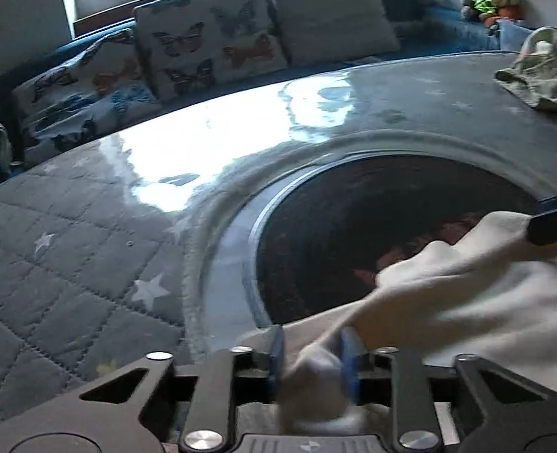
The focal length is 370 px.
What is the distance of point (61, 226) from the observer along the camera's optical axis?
29.0 cm

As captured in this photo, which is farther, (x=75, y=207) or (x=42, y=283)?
(x=75, y=207)

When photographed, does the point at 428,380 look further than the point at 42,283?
No

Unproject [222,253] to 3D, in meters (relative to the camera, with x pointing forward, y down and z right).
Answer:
(0.243, 0.018, -0.037)

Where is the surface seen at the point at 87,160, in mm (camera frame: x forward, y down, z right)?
(381, -77, -221)

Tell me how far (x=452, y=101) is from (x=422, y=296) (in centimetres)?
33.1

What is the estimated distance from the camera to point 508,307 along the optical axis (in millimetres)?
145

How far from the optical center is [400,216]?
25.2 cm

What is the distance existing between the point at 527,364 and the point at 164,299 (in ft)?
0.65

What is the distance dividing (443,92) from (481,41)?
61.15 inches

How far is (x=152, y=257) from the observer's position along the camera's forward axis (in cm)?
24.4

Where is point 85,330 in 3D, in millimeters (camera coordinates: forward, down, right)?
(200, 62, -121)

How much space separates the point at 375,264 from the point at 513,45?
1.71 metres

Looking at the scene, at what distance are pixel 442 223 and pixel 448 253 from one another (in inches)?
2.26

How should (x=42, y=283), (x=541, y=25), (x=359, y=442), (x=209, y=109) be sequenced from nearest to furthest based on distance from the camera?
(x=359, y=442) < (x=42, y=283) < (x=209, y=109) < (x=541, y=25)

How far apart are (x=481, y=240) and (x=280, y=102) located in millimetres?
303

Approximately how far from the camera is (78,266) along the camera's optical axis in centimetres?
24.6

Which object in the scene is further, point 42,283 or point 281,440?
point 42,283

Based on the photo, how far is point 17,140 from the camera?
1261 millimetres

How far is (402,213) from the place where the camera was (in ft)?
0.83

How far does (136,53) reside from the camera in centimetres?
141.1

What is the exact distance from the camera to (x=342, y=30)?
1636 millimetres

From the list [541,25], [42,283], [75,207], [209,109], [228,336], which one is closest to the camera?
[228,336]
